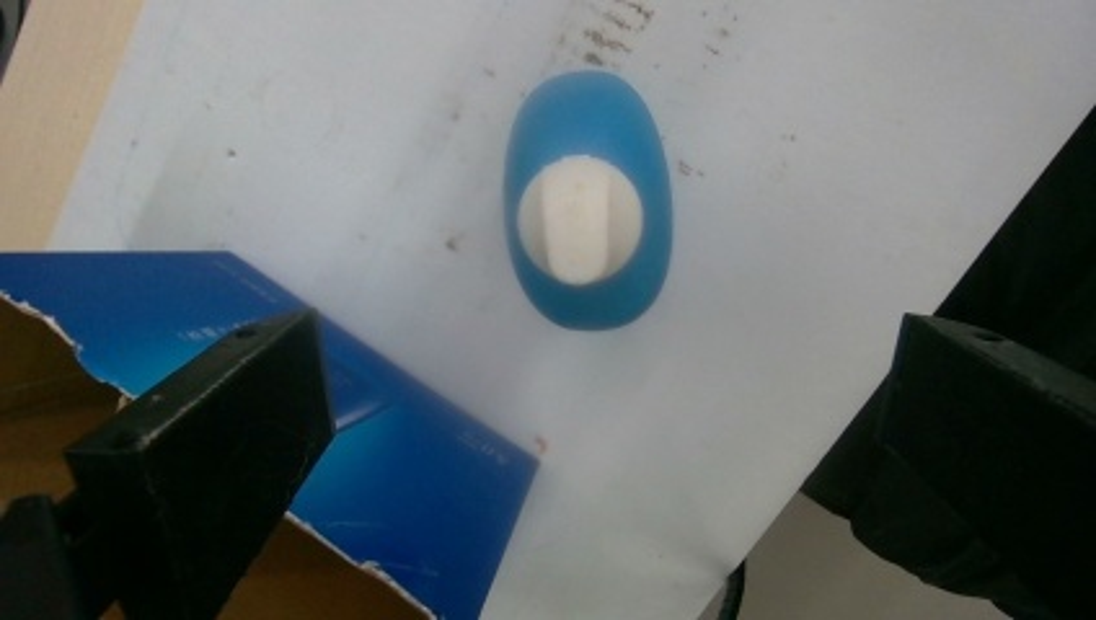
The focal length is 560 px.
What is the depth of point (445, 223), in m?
0.343
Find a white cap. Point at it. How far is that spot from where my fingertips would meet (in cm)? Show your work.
Where the fingertips would meet: at (596, 347), depth ≈ 11.4 cm
White cap: at (580, 210), depth ≈ 13.9 cm
Forward = object depth - fingertip depth = 13.9 - 11.4 = 2.5 cm
Right of the fingertips ≈ -0.2 cm
Down from the fingertips ≈ -3.2 cm
Distance = √(forward² + right² + down²) = √(2.5² + (-0.2)² + (-3.2)²) = 4.1 cm
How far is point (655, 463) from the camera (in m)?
0.347
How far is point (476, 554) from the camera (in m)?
0.240
